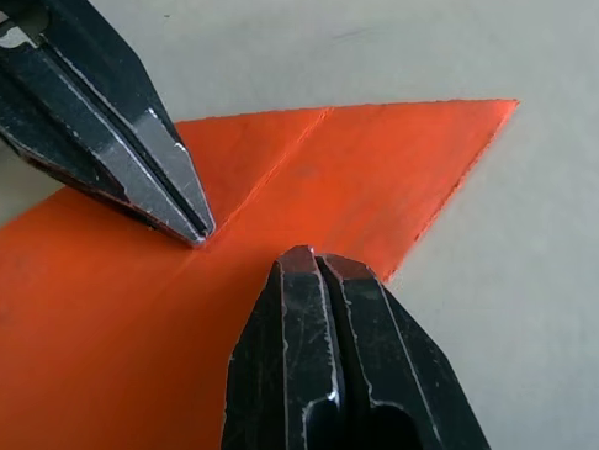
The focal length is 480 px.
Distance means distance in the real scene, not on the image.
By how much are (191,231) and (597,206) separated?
0.095 metres

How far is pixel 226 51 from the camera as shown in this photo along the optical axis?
5.78 inches

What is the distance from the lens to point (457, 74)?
0.138 metres

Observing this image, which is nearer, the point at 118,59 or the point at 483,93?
the point at 118,59

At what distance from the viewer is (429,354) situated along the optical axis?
67 millimetres

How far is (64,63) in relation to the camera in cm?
9.4

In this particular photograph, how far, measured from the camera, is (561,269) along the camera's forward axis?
0.108m

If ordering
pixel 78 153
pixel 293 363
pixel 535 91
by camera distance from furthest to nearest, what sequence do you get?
pixel 535 91 → pixel 78 153 → pixel 293 363

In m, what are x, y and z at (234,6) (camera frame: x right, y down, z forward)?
(-0.022, -0.073, 0.157)

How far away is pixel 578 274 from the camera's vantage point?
107 mm

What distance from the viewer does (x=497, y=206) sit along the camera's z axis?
0.116m

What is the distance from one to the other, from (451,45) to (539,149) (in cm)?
4.4

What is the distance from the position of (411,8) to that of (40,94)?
0.117 m

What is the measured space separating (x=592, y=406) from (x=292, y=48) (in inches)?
4.64

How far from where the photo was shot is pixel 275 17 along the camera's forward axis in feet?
0.505

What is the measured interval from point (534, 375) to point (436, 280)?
0.026m

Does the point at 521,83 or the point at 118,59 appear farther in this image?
the point at 521,83

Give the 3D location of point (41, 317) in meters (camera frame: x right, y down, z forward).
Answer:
(-0.054, 0.019, 0.100)

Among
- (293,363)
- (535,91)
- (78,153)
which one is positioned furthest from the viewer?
(535,91)

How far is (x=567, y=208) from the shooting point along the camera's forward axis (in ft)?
0.380

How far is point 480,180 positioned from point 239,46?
0.270 ft

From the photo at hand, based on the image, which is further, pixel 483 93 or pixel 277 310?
pixel 483 93

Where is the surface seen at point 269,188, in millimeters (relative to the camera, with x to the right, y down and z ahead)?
(-7, -9, 118)
